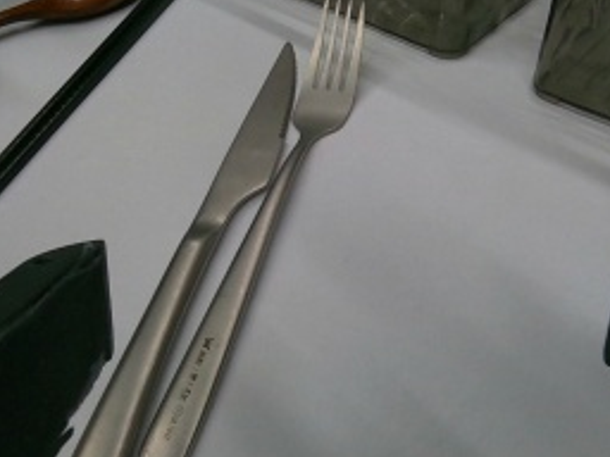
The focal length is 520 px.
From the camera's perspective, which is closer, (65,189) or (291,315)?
(291,315)

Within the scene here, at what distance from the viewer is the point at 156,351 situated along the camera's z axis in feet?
0.50

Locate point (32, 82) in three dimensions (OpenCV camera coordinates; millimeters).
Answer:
(-137, -74, 258)

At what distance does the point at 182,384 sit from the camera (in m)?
0.14

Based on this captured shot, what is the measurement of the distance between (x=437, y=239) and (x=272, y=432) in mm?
78

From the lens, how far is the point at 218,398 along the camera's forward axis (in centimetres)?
14.5

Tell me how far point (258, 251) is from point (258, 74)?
0.332 ft

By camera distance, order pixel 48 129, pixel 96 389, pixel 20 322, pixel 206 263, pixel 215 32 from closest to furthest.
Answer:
pixel 20 322, pixel 96 389, pixel 206 263, pixel 48 129, pixel 215 32

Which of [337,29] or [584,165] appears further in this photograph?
[337,29]

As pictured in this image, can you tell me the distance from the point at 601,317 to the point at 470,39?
0.441 ft

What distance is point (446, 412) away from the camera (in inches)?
5.28

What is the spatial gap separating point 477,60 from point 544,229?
9.4 centimetres

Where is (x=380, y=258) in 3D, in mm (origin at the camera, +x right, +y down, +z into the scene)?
(24, 9, 166)

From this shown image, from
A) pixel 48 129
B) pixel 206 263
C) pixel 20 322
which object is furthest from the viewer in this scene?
pixel 48 129

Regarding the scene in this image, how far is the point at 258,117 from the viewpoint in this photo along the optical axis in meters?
0.21

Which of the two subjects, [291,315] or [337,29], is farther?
[337,29]

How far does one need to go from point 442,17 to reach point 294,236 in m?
0.12

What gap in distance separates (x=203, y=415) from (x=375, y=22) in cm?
18.9

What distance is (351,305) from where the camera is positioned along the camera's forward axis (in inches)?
6.16

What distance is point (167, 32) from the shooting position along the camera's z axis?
270 mm

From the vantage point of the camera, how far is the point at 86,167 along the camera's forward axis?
0.21m

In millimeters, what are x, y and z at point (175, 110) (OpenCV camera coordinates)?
(-57, -52, 227)

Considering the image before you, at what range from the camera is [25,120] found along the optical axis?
0.24 metres
